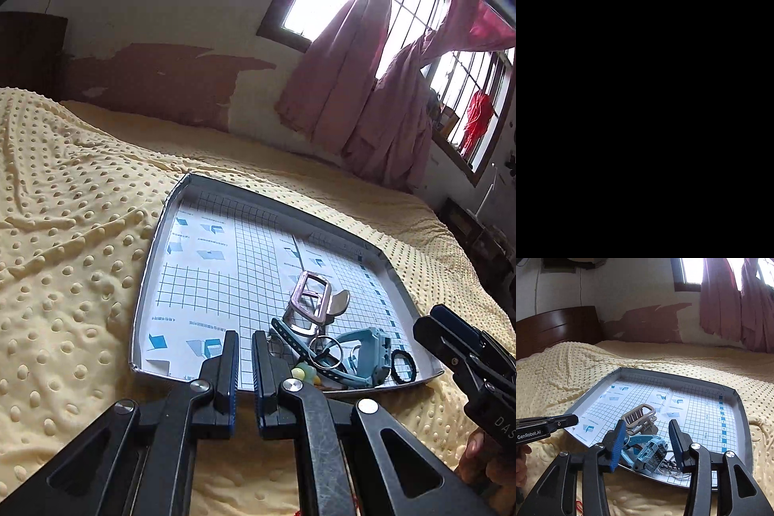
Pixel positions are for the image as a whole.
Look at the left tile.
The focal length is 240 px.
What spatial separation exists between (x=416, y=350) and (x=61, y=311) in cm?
41.1

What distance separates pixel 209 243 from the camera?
0.826ft

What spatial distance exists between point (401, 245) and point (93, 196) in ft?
2.193

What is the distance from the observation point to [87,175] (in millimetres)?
243

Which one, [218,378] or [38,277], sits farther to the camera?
[38,277]

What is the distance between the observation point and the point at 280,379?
8.4 centimetres

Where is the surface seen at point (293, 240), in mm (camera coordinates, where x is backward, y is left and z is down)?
(-334, -49, -24)

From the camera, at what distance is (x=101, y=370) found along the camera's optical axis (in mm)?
126

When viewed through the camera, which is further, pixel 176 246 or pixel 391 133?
pixel 391 133

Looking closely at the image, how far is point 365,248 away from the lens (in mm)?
397

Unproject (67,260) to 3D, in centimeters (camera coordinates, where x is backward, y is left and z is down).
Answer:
(-17.1, 17.1, -0.1)

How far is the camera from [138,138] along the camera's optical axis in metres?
0.665

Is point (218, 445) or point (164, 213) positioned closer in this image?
point (218, 445)

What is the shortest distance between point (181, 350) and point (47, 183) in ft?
0.888

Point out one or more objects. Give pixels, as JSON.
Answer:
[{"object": "black hair tie", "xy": [404, 368]}, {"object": "small yellow-green bead", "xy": [302, 373]}, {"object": "bumpy yellow blanket", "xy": [30, 237]}, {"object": "wire key ring", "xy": [325, 353]}]

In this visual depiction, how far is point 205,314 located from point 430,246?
1.012m

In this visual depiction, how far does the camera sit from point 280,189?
0.503 m

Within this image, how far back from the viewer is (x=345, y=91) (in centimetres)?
82.5
